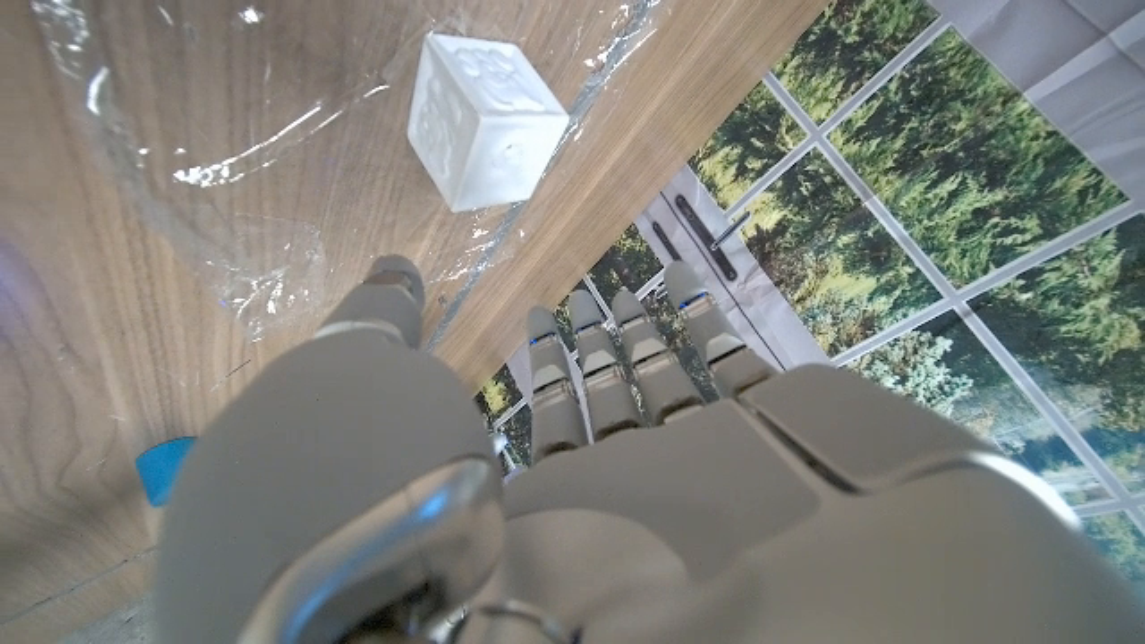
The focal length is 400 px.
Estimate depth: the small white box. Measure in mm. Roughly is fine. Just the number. 175
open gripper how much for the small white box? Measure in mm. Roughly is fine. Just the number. 77
